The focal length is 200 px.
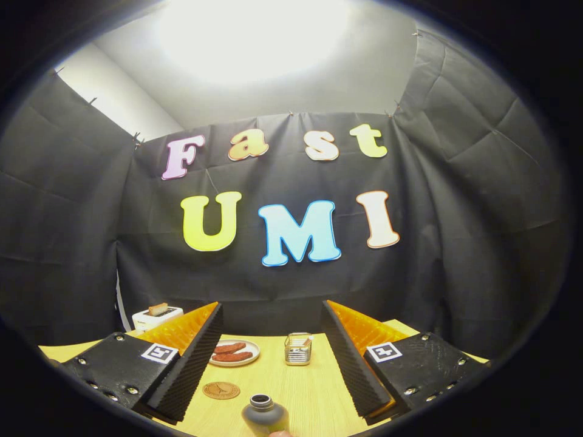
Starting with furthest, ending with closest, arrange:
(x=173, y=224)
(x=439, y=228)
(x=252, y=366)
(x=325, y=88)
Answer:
(x=325, y=88), (x=173, y=224), (x=439, y=228), (x=252, y=366)

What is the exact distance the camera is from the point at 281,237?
2.752 feet

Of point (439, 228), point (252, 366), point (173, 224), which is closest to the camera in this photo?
point (252, 366)

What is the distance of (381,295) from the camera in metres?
0.74

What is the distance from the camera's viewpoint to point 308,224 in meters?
0.85

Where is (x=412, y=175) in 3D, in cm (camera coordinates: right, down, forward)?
(61.7, -25.2, 85.3)

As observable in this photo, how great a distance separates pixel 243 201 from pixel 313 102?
2445mm

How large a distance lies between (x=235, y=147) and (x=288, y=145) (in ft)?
1.02

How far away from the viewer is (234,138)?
109.0cm

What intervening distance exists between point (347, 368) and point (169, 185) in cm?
123.1

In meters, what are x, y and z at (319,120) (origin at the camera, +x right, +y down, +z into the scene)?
(0.183, -0.693, 1.084)

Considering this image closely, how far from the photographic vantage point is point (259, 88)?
225.4cm

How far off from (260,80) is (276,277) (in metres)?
2.87

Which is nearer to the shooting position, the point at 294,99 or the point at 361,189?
the point at 361,189

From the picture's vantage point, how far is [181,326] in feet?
0.30

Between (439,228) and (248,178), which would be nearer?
(439,228)

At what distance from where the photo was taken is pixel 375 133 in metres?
1.02

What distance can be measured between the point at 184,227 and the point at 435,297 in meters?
1.28

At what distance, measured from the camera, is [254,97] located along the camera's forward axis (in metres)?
2.41

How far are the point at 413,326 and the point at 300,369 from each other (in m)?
0.62

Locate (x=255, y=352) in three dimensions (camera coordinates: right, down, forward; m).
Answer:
(-0.107, 0.504, 0.504)

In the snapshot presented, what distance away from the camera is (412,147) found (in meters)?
0.89
